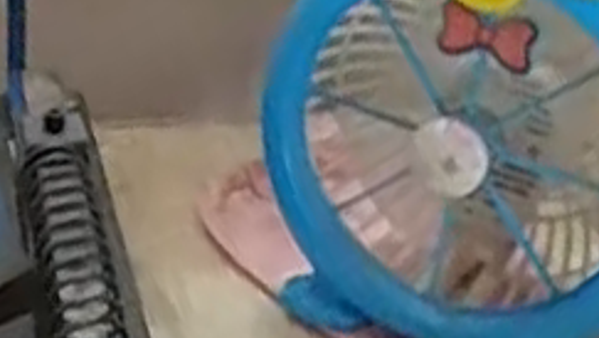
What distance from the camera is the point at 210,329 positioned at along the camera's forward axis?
0.779 m

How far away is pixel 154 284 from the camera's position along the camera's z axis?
820 mm

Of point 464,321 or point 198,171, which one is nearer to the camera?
point 464,321

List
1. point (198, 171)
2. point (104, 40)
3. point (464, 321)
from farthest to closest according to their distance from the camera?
point (104, 40) → point (198, 171) → point (464, 321)

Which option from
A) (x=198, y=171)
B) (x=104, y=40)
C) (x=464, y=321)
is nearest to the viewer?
(x=464, y=321)

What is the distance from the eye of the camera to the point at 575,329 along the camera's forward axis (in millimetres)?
722

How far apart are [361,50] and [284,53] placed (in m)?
0.096

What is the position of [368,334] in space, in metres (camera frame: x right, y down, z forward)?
(0.038, 0.092, 0.779)

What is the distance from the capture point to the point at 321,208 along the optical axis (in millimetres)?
768

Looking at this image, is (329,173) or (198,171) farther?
(198,171)

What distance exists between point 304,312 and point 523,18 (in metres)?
0.218

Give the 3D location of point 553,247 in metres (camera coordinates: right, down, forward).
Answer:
(0.146, 0.045, 0.809)

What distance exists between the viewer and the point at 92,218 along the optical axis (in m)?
0.581

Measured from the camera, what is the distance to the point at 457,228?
2.688 feet

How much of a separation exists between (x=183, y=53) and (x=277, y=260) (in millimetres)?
589

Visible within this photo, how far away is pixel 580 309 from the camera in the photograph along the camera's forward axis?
720mm

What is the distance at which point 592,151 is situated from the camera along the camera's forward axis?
0.791 meters

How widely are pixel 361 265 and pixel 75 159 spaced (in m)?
0.215

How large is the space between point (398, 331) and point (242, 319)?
0.087 m

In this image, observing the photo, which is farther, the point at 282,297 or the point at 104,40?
the point at 104,40

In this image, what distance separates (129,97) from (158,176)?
53.6cm

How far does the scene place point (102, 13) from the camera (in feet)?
4.302

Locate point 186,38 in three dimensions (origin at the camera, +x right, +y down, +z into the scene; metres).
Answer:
(-0.117, -0.135, 1.412)
